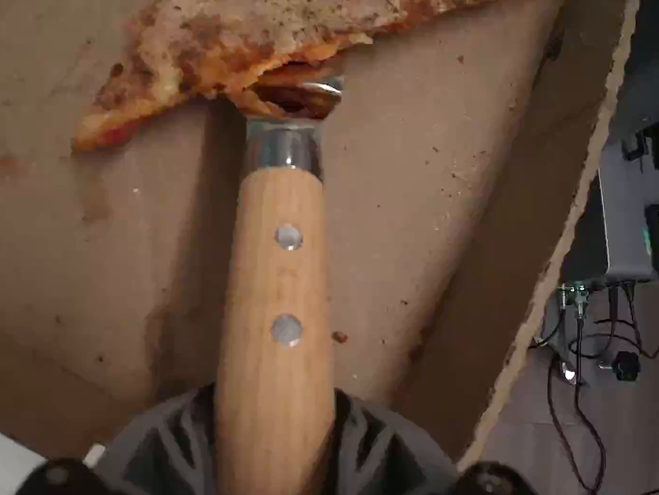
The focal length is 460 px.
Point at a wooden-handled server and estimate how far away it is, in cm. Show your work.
Position in the image: (273, 378)
Endpoints: (221, 353), (331, 356)
Span in pixels = sqrt((331 - 221)^2 + (356 - 353)^2) = 110 px
Real span: about 2.7 cm
Depth = focal length * real span / span in pixels = 460 * 2.7 / 110 = 11.3 cm
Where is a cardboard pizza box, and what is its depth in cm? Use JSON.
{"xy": [45, 286], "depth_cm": 15.0}
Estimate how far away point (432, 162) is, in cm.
17.1
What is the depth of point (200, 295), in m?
0.155
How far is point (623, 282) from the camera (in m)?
0.677
